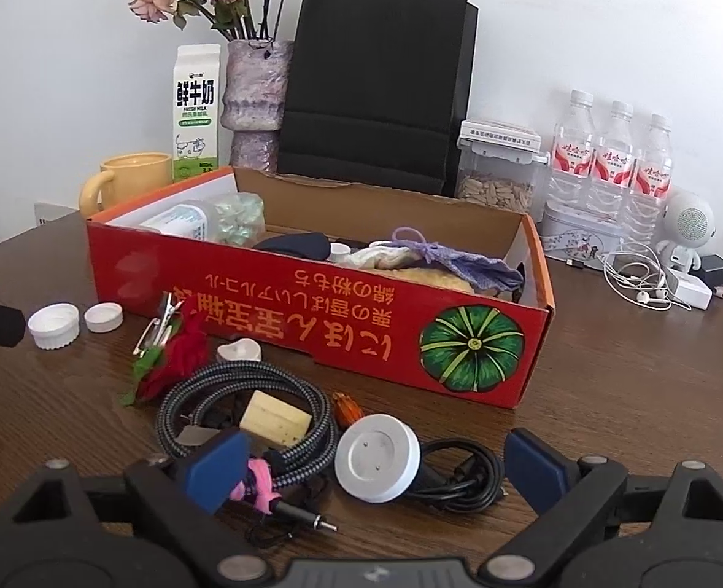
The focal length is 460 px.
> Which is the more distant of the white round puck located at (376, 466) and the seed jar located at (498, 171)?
seed jar
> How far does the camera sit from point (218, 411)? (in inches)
8.9
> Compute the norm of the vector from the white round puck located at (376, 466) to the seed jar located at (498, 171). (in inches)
18.6
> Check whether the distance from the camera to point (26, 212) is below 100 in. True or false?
true
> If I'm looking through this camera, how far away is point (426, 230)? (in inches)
18.4
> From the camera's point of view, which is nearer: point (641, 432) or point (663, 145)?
point (641, 432)
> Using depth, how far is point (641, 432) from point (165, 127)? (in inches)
38.4
